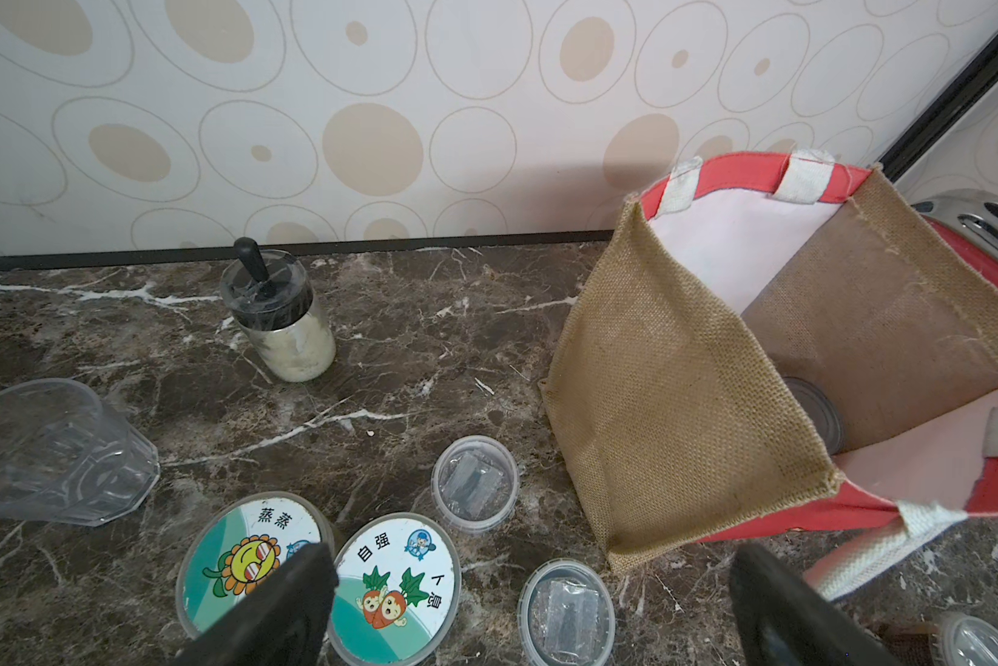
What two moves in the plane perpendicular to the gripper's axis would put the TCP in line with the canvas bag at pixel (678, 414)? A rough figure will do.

9 cm right, 7 cm down.

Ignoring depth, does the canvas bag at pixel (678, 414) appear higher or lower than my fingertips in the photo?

Higher.

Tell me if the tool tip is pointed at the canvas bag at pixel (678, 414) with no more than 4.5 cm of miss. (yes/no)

No

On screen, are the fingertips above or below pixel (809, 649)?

Above.

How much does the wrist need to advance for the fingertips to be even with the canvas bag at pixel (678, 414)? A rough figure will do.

14 cm forward.

